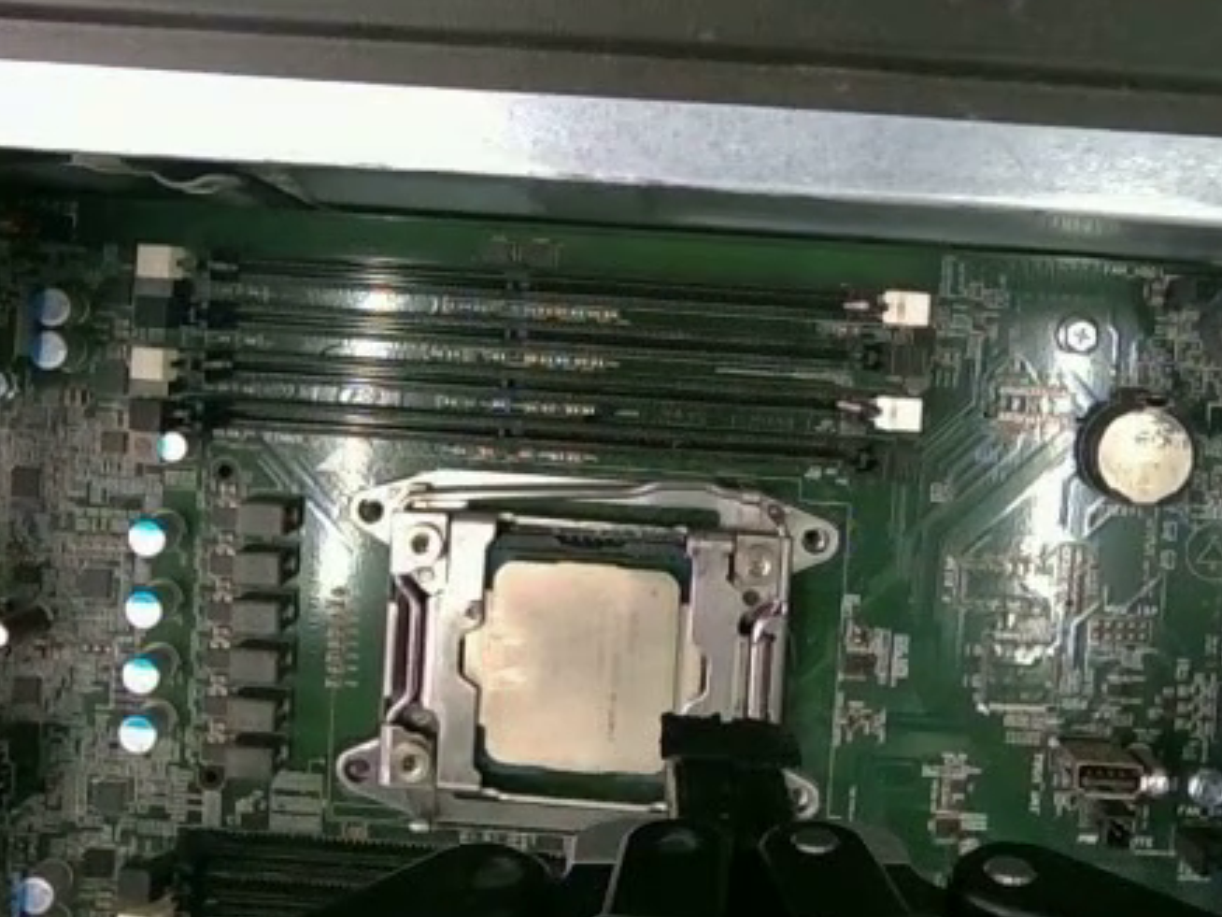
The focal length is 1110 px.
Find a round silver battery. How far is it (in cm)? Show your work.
Position in the image: (1142, 450)
Edge pixels: (1080, 454), (1195, 454)
Apparent size = 1195 - 1080 = 115 px
True size ~ 2.4 cm
Distance = focal length * true size / apparent size = 1110 * 2.4 / 115 = 23.2 cm
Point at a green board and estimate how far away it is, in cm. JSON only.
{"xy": [999, 584], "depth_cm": 23.9}
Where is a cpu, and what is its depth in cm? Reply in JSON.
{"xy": [573, 671], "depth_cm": 23.2}
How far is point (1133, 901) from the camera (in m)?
0.103
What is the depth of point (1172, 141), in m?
0.086
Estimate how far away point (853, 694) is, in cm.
24.0
